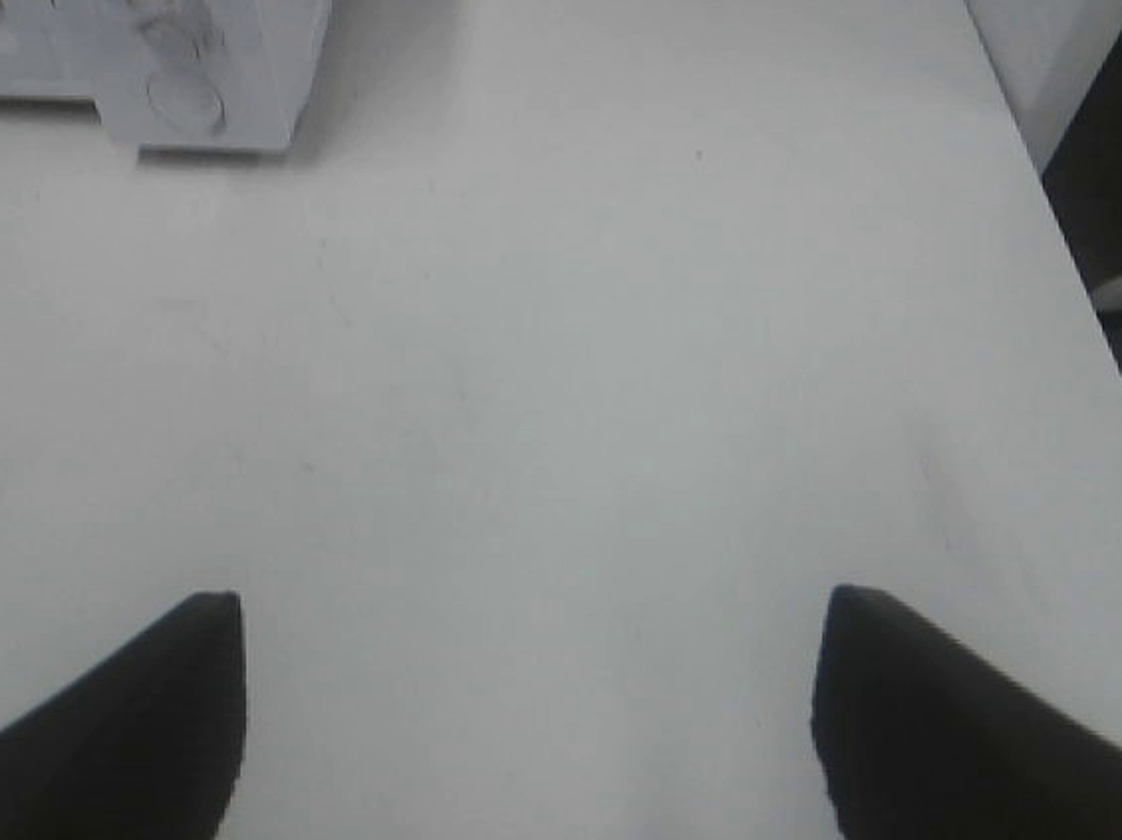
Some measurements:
Looking at the picture, what's the actual width of the round button at 185,100?
(a) 4 cm
(b) 2 cm
a
